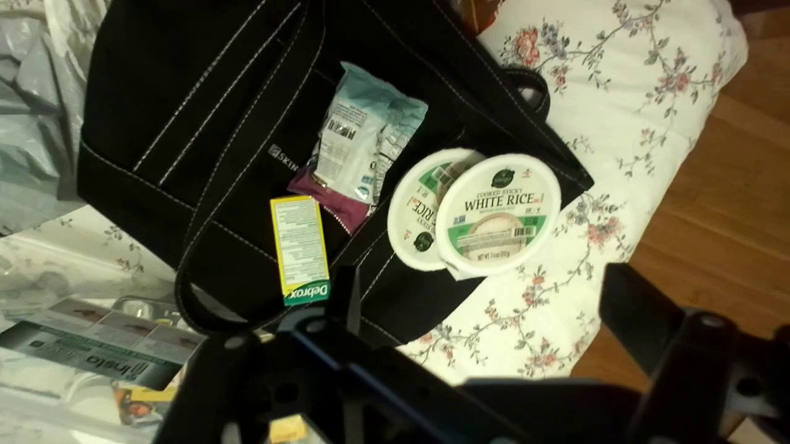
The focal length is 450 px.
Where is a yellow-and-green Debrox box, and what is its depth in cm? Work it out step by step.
Pixel: (300, 246)
Edges: (293, 196), (308, 302)
Apparent size = sqrt((308 - 293)**2 + (302 - 196)**2) = 107 px
True size ~ 10.4 cm
Depth = focal length * true size / apparent size = 450 * 10.4 / 107 = 43.7 cm
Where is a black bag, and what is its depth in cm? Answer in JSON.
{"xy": [302, 116], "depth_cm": 45.4}
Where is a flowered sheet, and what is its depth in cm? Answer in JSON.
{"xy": [642, 111], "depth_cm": 48.4}
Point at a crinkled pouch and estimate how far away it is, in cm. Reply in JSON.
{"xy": [357, 138], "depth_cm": 39.7}
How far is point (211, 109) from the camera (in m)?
0.441
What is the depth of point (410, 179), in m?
0.441
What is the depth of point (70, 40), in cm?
41.6
